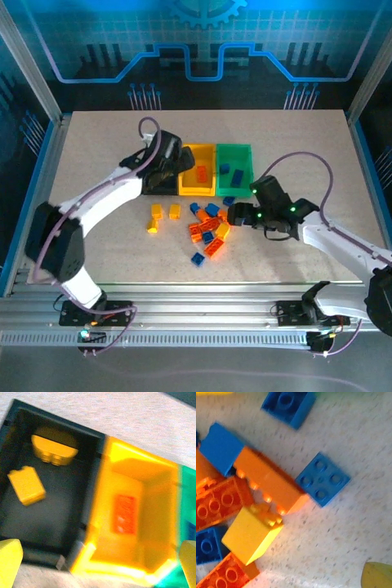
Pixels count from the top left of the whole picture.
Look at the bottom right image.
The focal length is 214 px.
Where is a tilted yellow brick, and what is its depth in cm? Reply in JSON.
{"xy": [252, 533], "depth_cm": 17.4}
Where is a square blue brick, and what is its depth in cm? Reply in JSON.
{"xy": [322, 478], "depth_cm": 16.2}
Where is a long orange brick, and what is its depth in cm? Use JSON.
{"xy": [213, 505], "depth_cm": 20.4}
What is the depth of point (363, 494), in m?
0.170
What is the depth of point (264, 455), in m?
0.199
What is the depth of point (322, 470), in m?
0.161
